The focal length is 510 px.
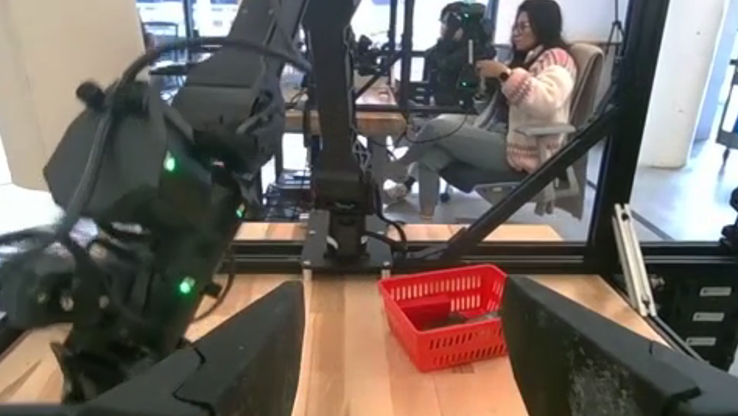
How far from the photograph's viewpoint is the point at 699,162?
14.229 ft

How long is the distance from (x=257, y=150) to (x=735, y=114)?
4664 mm

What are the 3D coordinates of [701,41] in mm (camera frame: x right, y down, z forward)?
(2461, -1234, 3738)

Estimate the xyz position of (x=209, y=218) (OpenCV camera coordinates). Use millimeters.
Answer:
(-96, 7, 303)

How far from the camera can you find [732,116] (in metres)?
3.999

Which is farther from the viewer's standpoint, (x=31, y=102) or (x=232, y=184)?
(x=31, y=102)

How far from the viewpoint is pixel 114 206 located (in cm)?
25.1

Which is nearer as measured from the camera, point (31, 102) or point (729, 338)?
point (31, 102)

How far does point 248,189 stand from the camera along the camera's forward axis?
1.116ft

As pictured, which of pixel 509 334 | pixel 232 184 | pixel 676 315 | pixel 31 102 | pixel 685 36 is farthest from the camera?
pixel 685 36

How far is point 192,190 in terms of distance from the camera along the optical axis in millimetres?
283

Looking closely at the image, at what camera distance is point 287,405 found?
0.294 feet

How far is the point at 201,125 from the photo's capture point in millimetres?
325

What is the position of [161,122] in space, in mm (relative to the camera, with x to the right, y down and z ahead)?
(-111, -46, 267)

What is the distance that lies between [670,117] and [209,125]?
4.396m

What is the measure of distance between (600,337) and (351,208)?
615 mm

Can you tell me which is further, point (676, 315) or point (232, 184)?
point (676, 315)

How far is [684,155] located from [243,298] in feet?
14.235

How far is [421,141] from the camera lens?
2.238 meters

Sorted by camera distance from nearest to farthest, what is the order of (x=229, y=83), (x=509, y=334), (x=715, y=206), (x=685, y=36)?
1. (x=509, y=334)
2. (x=229, y=83)
3. (x=715, y=206)
4. (x=685, y=36)

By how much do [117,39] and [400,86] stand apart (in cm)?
190.2

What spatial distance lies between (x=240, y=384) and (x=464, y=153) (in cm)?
218.7

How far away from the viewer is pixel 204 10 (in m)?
4.120
